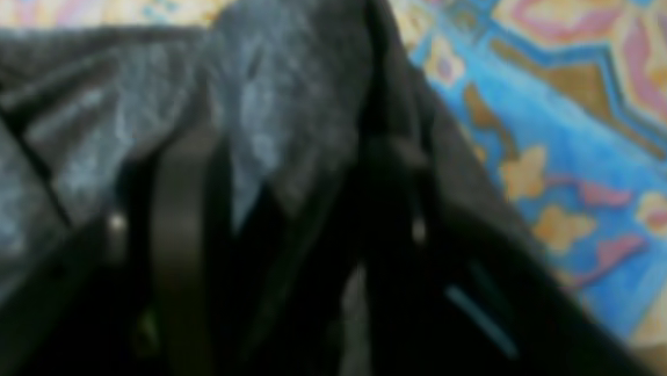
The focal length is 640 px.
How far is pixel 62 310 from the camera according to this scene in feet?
0.24

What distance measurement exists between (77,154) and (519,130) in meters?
0.12

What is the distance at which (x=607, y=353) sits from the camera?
0.226ft

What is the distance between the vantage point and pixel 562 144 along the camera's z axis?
184 mm

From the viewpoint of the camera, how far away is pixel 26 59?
163mm

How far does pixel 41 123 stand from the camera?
0.514 feet

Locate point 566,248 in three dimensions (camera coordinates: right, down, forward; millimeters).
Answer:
(62, 17, 174)

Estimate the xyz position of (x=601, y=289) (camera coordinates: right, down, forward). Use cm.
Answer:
(7.0, 2.7, 17.1)

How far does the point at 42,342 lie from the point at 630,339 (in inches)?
5.84

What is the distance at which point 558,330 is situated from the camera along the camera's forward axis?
0.07 metres

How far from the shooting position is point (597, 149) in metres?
0.18

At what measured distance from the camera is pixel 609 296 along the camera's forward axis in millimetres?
170

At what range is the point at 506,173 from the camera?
0.18m

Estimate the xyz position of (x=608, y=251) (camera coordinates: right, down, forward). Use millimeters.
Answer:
(73, 17, 174)

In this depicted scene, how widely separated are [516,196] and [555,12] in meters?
0.06
